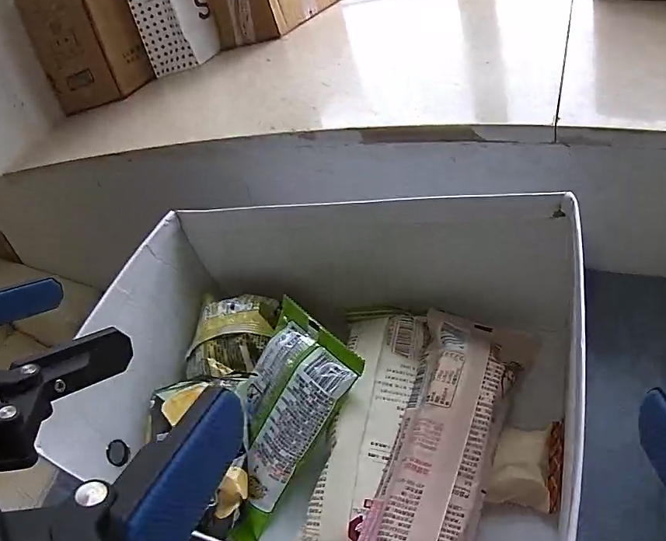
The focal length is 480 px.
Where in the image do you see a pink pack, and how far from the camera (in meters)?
(446,439), 0.222 meters

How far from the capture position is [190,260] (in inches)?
14.60

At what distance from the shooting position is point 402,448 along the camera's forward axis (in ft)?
0.759

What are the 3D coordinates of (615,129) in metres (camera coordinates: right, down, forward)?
(0.172, -0.088, 0.248)

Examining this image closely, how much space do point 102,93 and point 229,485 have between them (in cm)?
72.4

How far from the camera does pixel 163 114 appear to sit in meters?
0.546

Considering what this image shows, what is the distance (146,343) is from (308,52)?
1.311 feet

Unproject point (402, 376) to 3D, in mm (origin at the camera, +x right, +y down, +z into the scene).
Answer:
(40, 63, 276)

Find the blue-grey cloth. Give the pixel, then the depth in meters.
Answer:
(632, 493), 0.207 meters

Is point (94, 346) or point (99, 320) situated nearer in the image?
point (94, 346)

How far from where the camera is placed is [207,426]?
10.0 centimetres

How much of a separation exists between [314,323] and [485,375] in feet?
0.342

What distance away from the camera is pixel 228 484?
0.254m

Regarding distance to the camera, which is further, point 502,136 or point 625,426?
point 502,136

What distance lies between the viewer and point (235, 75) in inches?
22.32

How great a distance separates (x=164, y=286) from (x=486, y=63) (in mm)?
323

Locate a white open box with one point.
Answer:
[570, 338]

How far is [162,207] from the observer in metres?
0.524

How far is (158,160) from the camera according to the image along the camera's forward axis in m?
0.469

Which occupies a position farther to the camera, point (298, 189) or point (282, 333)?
point (298, 189)
